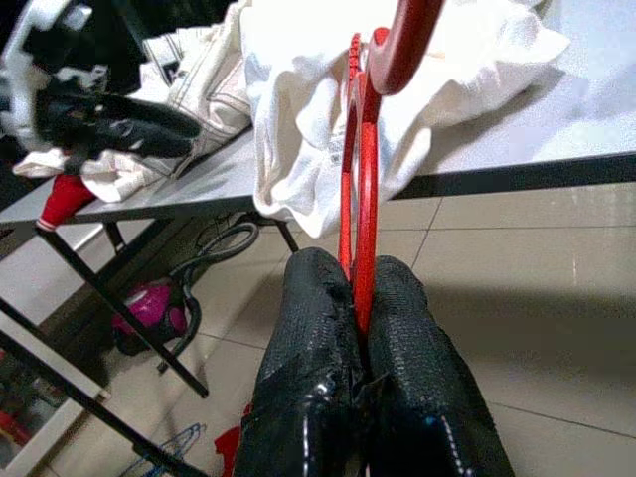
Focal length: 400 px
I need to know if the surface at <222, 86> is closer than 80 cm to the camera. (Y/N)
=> Y.
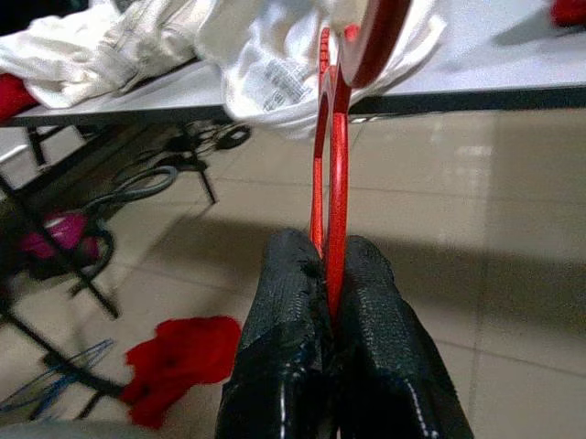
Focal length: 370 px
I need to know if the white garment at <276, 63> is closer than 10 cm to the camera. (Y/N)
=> N.
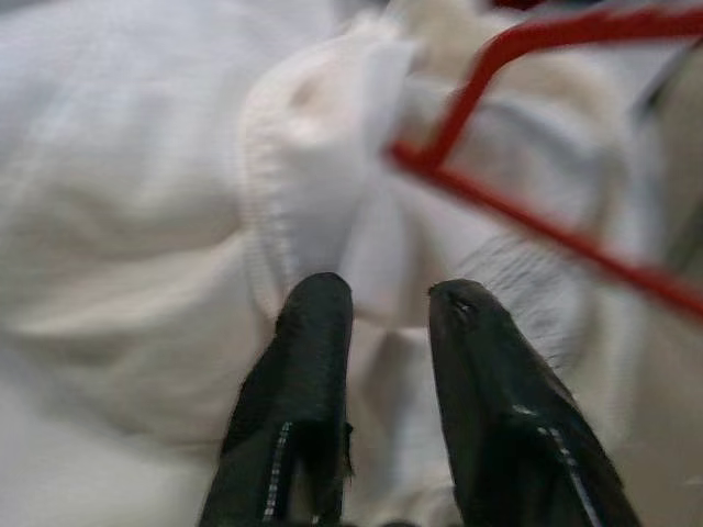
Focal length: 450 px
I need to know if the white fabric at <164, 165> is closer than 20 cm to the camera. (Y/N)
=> Y.
